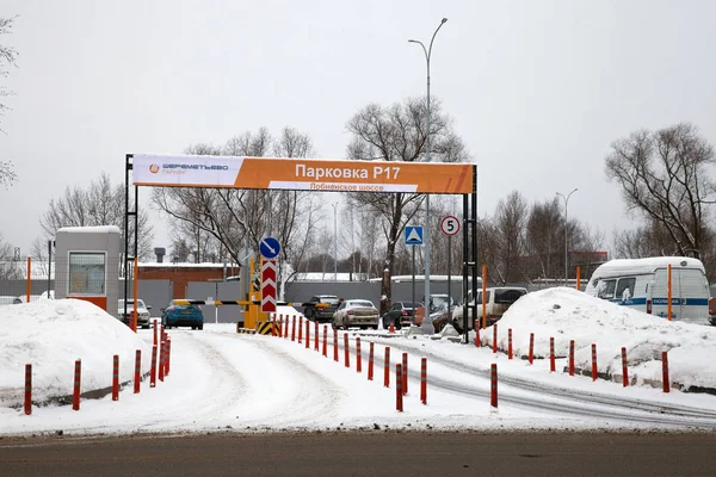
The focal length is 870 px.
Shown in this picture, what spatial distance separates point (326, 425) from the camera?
12.0 meters

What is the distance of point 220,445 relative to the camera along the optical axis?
1018cm

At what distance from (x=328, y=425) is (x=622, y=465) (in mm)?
4419

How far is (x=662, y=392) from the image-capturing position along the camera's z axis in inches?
611

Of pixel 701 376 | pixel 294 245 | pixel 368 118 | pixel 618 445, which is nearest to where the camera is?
pixel 618 445

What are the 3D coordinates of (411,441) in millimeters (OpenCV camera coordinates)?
(642, 2461, 10484)

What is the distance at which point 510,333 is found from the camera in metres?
22.2

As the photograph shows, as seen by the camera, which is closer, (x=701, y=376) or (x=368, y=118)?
(x=701, y=376)

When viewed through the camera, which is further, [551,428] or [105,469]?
[551,428]

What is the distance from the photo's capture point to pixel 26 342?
1396 centimetres

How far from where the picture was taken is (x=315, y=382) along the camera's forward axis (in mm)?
17047

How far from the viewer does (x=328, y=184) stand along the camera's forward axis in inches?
1038

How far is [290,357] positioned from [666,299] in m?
11.5

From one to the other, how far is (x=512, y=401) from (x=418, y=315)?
68.6 ft

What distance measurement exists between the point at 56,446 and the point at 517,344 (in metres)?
14.7

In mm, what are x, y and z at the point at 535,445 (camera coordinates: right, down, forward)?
(2098, 2452, 10266)

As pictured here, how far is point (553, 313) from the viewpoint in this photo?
76.4 ft

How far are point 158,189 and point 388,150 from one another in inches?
607

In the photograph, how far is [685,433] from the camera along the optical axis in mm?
11312

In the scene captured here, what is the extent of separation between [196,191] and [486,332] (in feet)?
119

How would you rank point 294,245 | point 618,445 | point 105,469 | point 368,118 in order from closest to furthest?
point 105,469 < point 618,445 < point 368,118 < point 294,245

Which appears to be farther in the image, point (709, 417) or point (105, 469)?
point (709, 417)

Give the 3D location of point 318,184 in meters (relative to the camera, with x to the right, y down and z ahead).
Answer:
(-1.22, -1.65, 26.36)
